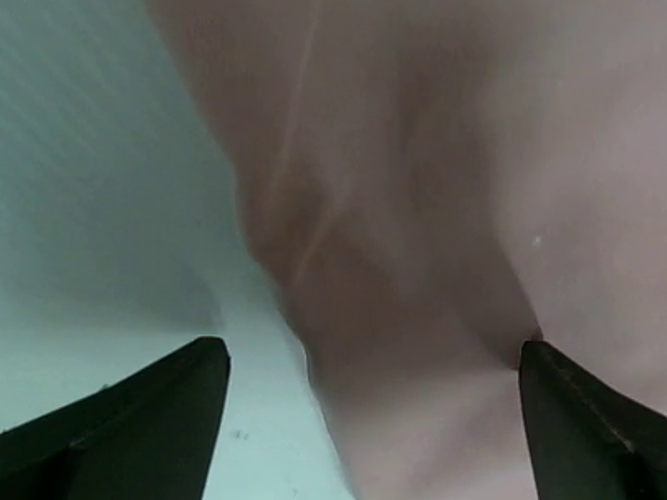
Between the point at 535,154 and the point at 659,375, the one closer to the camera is the point at 535,154.
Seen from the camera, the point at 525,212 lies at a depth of 5.3 inches.
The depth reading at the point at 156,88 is 4.6 inches.
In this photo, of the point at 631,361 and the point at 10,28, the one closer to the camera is the point at 10,28.
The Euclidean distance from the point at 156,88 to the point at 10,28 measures 0.9 inches.
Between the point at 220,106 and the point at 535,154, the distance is 2.4 inches.
